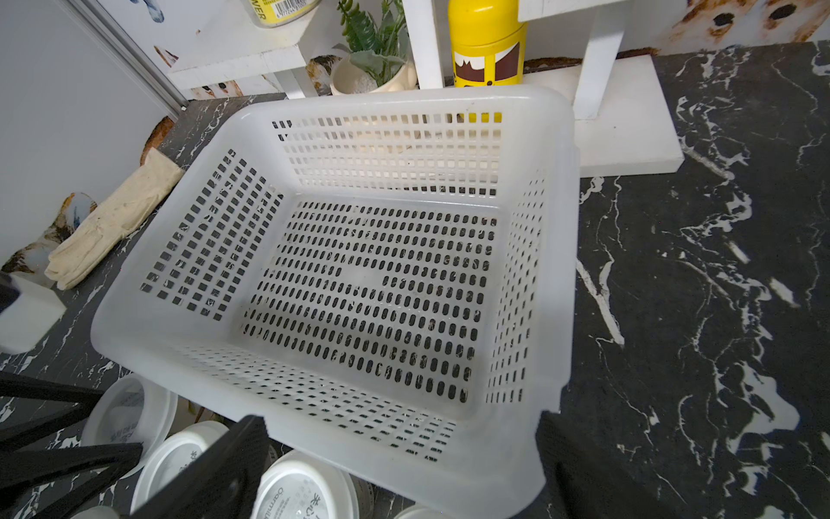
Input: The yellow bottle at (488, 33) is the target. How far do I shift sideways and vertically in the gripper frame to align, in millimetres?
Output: right by 75 millimetres, up by 143 millimetres
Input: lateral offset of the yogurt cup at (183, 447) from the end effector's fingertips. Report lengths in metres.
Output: left by 0.156 metres
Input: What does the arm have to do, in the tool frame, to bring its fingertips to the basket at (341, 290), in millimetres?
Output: left by 66 millimetres, down by 74 millimetres, forward by 199 millimetres
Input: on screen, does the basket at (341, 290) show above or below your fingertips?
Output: above
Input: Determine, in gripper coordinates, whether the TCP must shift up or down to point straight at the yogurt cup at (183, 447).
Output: down
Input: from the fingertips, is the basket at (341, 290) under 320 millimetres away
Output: yes
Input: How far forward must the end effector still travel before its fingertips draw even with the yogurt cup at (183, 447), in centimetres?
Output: roughly 6.5 centimetres
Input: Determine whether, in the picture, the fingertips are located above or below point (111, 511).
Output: above
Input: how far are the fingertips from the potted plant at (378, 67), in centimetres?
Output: roughly 32.2 centimetres
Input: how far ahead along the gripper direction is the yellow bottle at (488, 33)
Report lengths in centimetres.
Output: roughly 25.6 centimetres
